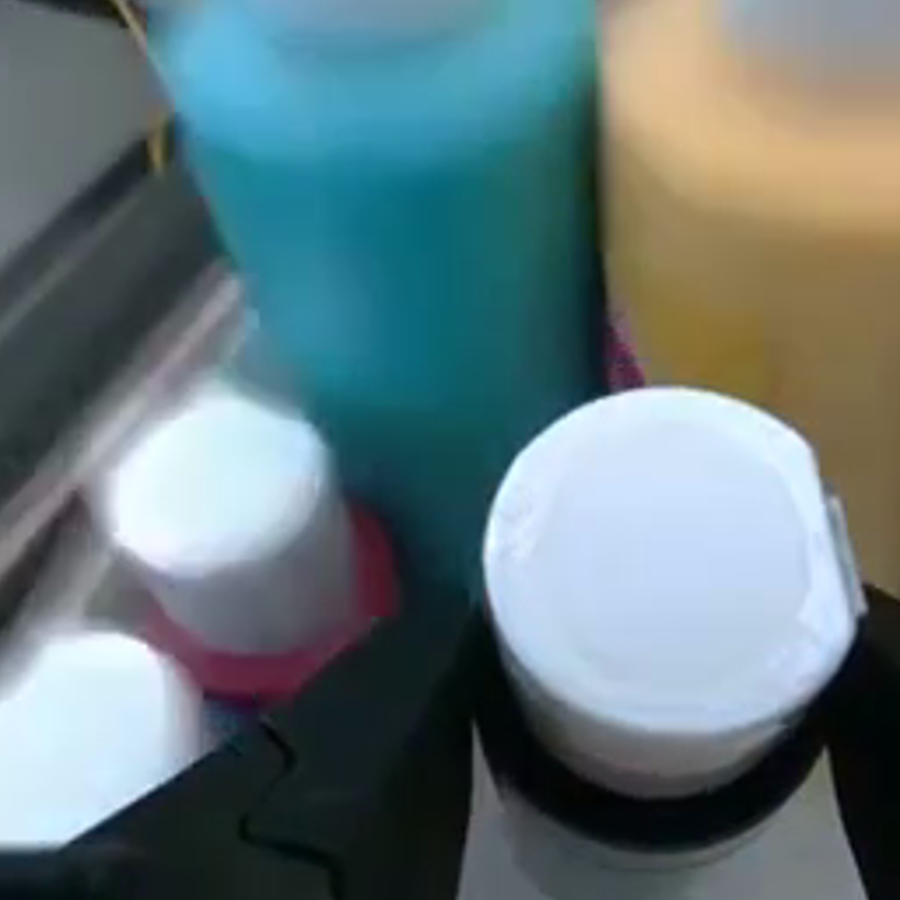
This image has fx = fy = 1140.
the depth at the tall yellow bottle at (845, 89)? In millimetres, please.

102 millimetres.

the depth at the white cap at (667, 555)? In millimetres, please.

84 millimetres.

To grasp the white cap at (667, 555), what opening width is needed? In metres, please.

0.026 metres.

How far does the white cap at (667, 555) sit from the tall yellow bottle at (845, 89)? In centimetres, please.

4.8 centimetres.

